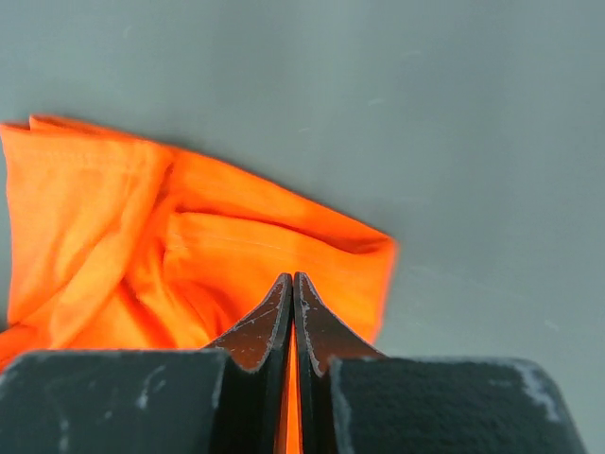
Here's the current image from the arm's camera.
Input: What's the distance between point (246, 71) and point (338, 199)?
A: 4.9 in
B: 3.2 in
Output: B
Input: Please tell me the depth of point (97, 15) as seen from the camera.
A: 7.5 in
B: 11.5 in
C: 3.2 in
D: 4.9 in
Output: A
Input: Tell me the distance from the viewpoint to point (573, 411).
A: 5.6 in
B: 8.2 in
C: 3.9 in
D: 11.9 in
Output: B
